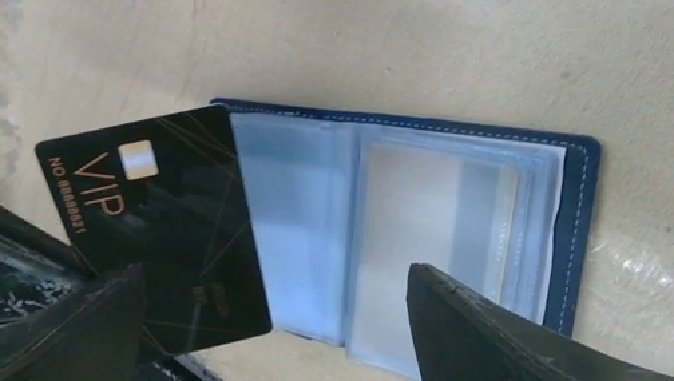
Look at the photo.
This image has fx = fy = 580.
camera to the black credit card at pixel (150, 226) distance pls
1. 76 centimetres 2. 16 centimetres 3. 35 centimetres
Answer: 2
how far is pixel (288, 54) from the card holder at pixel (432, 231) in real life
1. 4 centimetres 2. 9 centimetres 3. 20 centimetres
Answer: 2
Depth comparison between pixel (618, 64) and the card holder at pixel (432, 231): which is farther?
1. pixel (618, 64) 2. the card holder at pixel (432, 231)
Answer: 2
